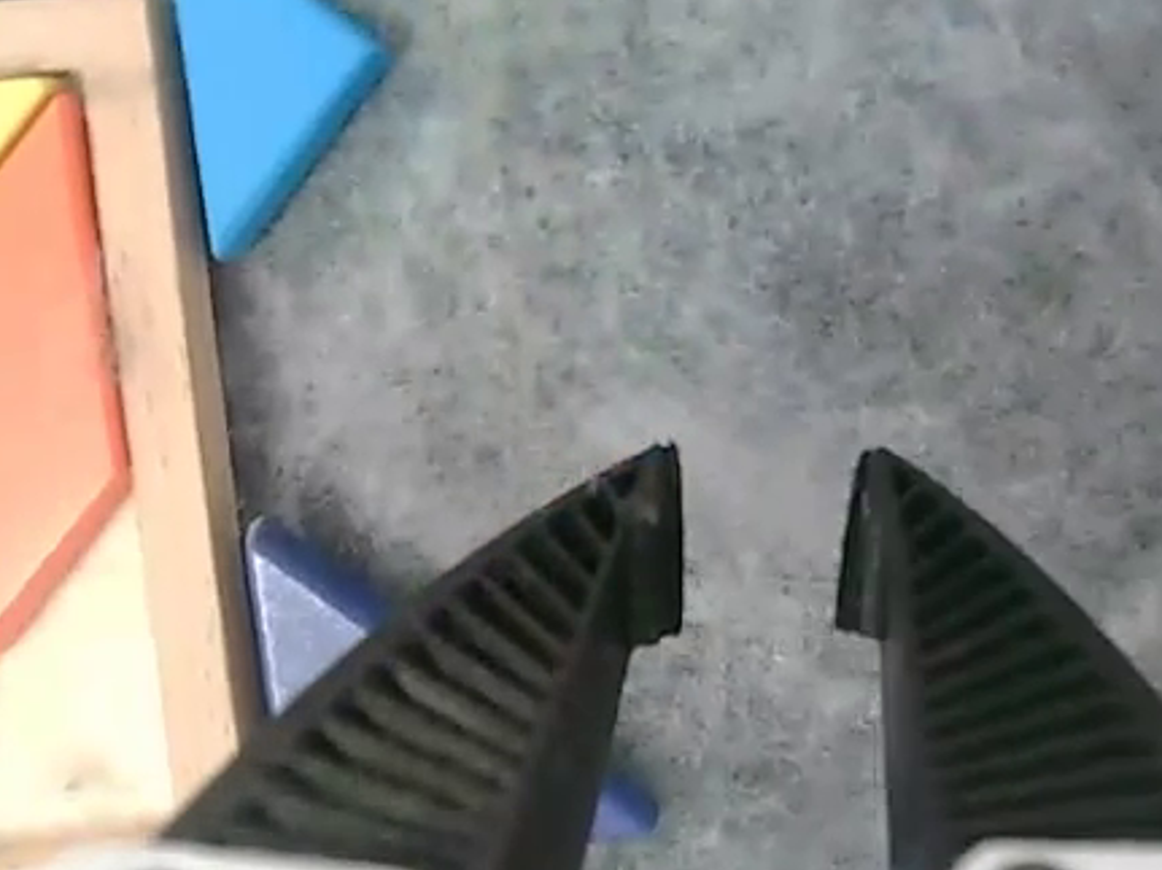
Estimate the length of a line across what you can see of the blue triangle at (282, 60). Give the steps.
Physical span ≈ 2.6 cm
Edge pixels: (184, 76), (383, 45)
Span in the image = √((383 - 184)² + (76 - 45)²) = 201 px
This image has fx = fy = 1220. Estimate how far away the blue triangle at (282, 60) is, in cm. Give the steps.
Distance = focal length · physical span / span in the image = 1220 · 2.6 / 201 = 15.8 cm
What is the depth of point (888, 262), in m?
0.171
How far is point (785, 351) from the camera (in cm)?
17.2
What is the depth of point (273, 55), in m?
0.159
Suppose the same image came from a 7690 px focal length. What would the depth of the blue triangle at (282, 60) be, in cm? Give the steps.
Distance = focal length · physical span / span in the image = 7690 · 2.6 / 201 = 99.5 cm
